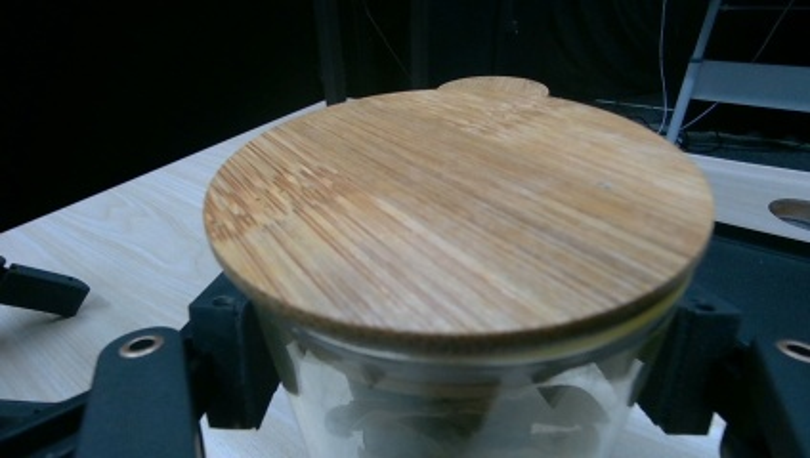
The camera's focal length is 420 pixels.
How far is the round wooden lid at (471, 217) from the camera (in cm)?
6.1
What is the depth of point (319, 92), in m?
1.532
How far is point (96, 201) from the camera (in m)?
0.385
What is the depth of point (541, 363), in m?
0.048
